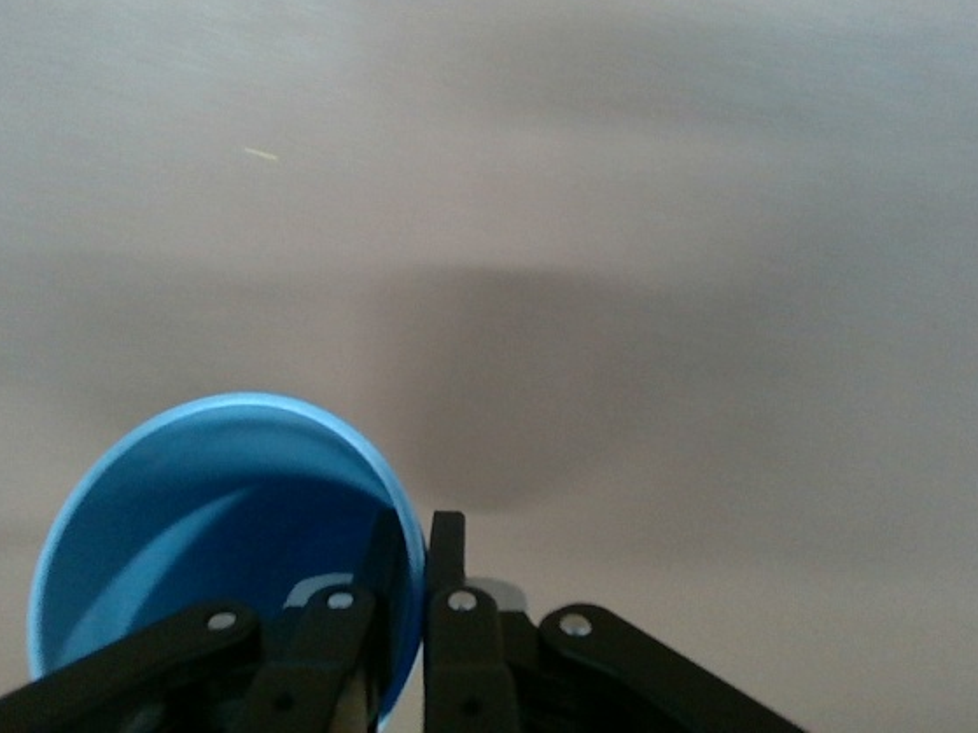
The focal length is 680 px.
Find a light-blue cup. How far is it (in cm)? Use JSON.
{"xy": [219, 550], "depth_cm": 18.8}
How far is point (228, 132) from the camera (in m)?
0.252
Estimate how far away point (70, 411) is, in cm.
29.5
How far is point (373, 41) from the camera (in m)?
0.242
